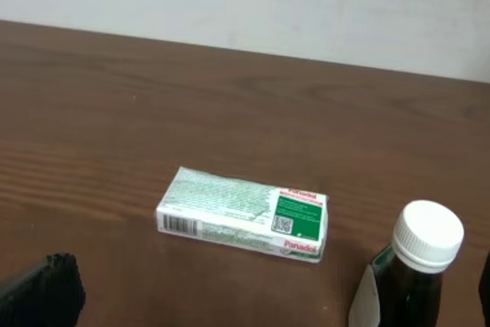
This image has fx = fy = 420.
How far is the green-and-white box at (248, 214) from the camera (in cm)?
30.6
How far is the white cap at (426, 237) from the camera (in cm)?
20.1
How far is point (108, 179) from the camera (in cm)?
35.9
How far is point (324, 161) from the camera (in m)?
0.417
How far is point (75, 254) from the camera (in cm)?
28.9
